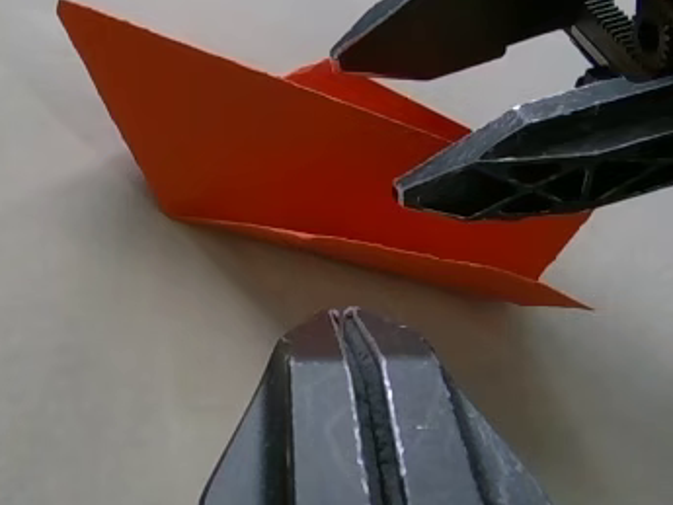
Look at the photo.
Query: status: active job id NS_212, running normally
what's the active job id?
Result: the active job id is NS_212.
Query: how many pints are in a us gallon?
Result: there are 8 pints in a us gallon.
Query: Guess how far the narrow pointed paper airplane seen at [283, 153] is from the lens. A rough figure will do.
Result: 19 cm.
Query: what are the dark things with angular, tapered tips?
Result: they look like the fingers of robot grippers.
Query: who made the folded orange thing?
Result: can't tell from the photo.
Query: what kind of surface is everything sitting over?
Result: it's a plain, pale greyish surface with some soft shadows on it.
Query: Can you tell how far point [133, 441] is from the camera? A rough figure will do.
Result: 15 cm.
